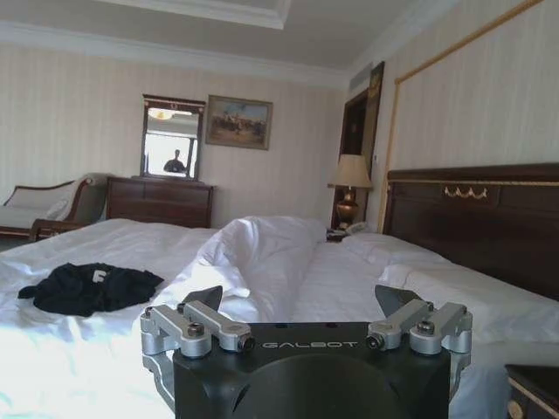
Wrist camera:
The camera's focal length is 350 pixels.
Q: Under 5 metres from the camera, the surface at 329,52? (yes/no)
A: Yes
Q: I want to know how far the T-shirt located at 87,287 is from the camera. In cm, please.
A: 105 centimetres from the camera.
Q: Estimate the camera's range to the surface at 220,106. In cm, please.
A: 429 centimetres, roughly.
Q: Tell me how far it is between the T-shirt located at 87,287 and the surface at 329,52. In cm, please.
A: roughly 368 centimetres
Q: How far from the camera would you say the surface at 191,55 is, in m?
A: The surface at 191,55 sits about 4.19 metres away.
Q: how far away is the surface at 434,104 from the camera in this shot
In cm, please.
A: Its depth is about 237 centimetres.
